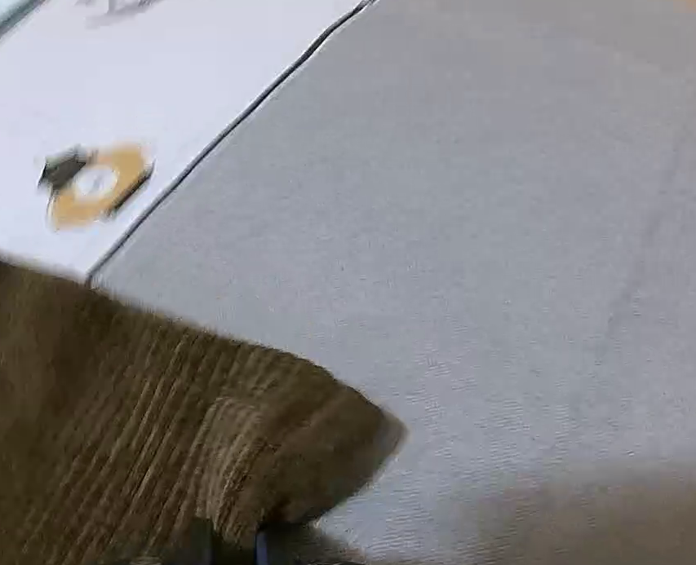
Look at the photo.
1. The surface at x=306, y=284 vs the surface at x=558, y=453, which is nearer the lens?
the surface at x=558, y=453
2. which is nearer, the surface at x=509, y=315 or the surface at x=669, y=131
the surface at x=509, y=315
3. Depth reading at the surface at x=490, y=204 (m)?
0.231 m
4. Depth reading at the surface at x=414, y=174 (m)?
0.248 m
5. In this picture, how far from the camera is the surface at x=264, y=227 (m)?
0.243 m
